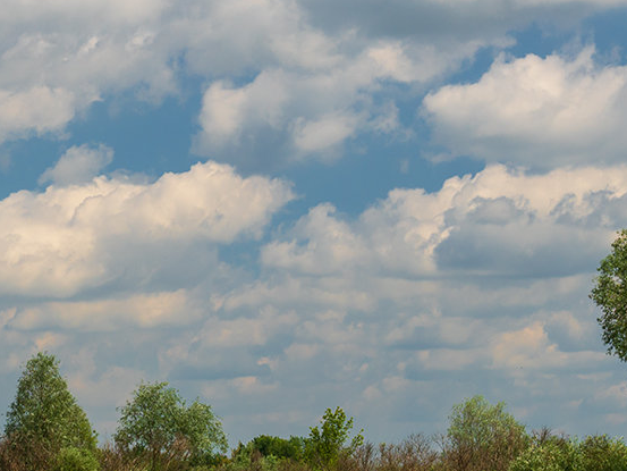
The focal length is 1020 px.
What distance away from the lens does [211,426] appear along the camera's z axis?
49781 millimetres

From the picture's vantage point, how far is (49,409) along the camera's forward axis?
44729mm

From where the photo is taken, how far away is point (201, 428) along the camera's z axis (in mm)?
49040

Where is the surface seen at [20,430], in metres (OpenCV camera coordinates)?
(-12.91, 8.61, 44.12)

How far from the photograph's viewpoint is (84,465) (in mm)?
34139

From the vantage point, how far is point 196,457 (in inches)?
1555

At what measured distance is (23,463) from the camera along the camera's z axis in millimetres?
35321

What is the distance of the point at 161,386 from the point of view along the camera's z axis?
50738 mm

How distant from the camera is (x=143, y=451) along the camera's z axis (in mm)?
38117

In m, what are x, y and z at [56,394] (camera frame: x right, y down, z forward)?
(-11.57, 7.14, 45.03)

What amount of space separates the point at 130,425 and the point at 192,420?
339 cm

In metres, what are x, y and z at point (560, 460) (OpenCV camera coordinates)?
(8.41, 7.68, 35.09)

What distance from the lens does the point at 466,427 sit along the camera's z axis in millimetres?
71884

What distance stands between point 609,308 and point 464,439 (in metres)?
10.9

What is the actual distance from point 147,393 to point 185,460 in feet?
44.0

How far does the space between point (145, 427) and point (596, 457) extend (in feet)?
73.6
